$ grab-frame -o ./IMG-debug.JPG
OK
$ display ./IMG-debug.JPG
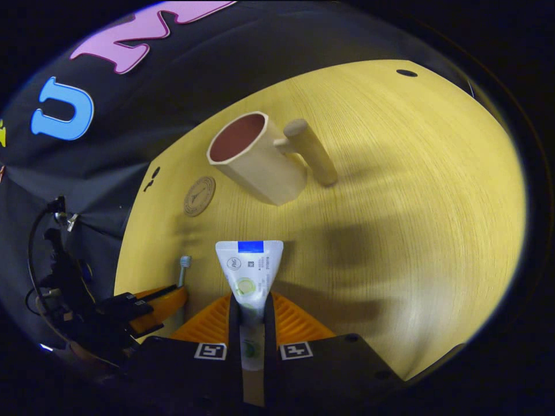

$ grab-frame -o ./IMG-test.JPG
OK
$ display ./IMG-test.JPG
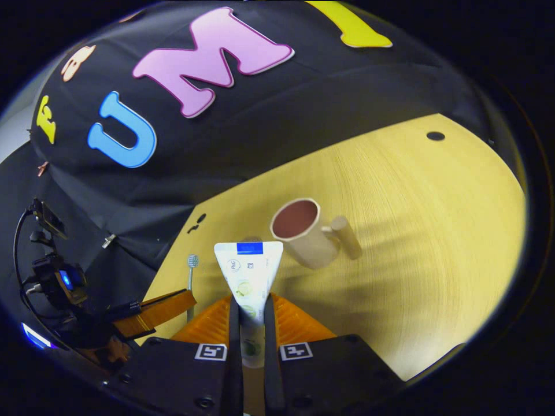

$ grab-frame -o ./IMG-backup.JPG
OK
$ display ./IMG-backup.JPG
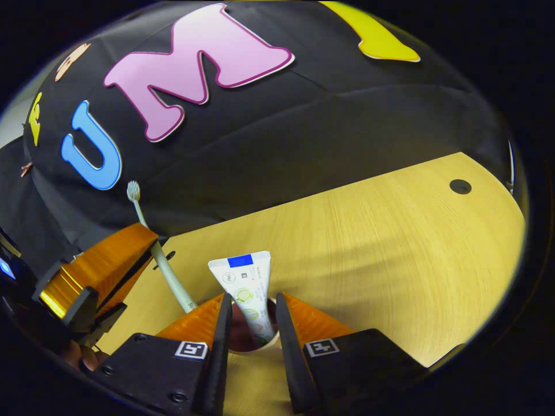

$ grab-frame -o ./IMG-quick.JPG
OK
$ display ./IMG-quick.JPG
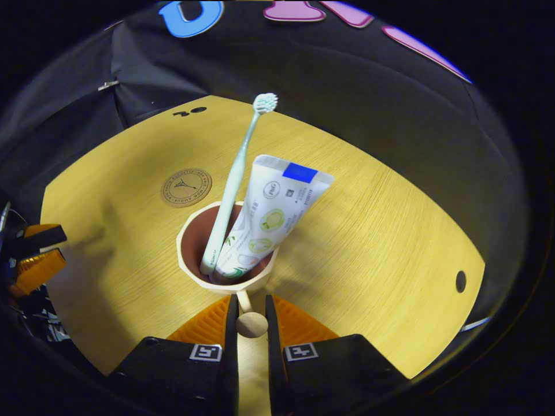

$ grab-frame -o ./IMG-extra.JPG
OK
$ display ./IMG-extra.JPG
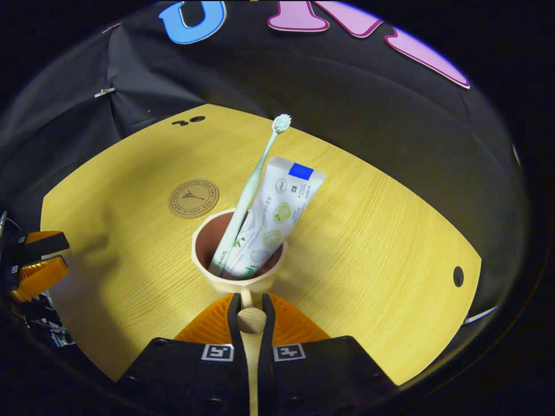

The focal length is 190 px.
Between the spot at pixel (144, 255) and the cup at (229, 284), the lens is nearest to the cup at (229, 284).
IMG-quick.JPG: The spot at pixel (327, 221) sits 26 centimetres from the camera.
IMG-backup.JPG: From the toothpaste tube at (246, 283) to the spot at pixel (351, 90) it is 41 centimetres.
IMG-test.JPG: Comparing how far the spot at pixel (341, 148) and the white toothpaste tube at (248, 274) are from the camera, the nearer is the white toothpaste tube at (248, 274).
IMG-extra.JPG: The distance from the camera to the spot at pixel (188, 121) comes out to 50 centimetres.
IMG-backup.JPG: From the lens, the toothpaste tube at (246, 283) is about 15 centimetres away.
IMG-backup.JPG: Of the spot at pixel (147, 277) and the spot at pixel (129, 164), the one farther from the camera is the spot at pixel (147, 277).
